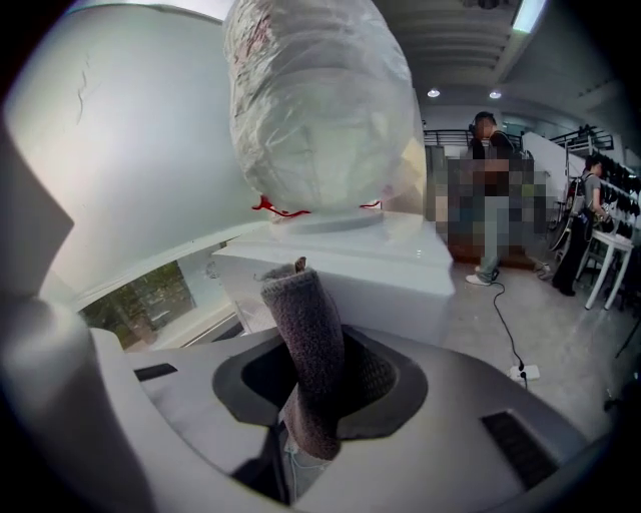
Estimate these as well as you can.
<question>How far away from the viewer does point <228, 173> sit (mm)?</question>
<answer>~555 mm.</answer>
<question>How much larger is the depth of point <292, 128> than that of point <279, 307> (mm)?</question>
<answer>~56 mm.</answer>
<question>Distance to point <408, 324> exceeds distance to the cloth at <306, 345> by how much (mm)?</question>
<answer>~28 mm.</answer>
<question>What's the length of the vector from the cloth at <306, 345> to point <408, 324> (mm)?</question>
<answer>~77 mm.</answer>
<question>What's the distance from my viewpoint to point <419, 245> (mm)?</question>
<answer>~126 mm.</answer>
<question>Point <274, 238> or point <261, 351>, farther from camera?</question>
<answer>Point <274, 238>.</answer>
